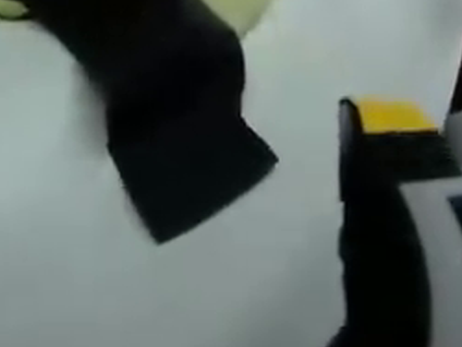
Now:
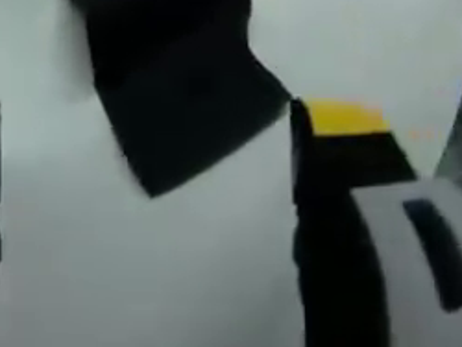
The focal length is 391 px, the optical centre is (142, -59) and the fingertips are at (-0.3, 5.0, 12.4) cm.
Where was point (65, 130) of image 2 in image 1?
[79, 184]
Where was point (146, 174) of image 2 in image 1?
[155, 222]
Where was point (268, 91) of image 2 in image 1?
[257, 155]
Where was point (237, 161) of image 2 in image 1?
[234, 213]
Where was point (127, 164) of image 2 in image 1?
[137, 214]
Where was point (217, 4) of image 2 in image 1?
[213, 79]
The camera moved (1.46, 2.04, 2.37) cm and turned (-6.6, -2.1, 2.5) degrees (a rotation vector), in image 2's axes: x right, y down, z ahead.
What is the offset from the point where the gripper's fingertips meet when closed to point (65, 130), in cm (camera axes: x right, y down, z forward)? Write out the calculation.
Same point in image 1: (79, 184)
Lens distortion: noticeable, but triangulation still works here
Without the rotation = (79, 184) rotated by (6.6, 2.1, -2.5) degrees = (106, 127)
Disparity in x = 106 − 65 = 41 px
Pixels from centre = 106 − 142 = -36 px
Depth = (focal length × move right − pixels from centre × move ahead) ÷ disparity = (391 × 1.46 − (-36) × 2.37) ÷ 41 = (570.86 − (-85.32)) ÷ 41 = 656.18 ÷ 41 = 16.0 cm
Right of the camera ≈ -3.5 cm
Down from the camera ≈ 8.6 cm
Offset = (right, down, depth) − fingertips = (-3.5, 8.6, 16.0) − (-0.3, 5.0, 12.4) = (-3.2, 3.6, 3.6) cm
Between the fingers? no
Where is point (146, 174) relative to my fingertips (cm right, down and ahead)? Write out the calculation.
Same point in image 1: (155, 222)
Lens distortion: too large to triangulate
Depth by eye ≈ 14.2 cm
Right of the camera ≈ 0.2 cm
Down from the camera ≈ 9.7 cm
Offset = (right, down, depth) − fingertips = (0.2, 9.7, 14.2) − (-0.3, 5.0, 12.4) = (0.5, 4.7, 1.8) cm
Between the fingers? no
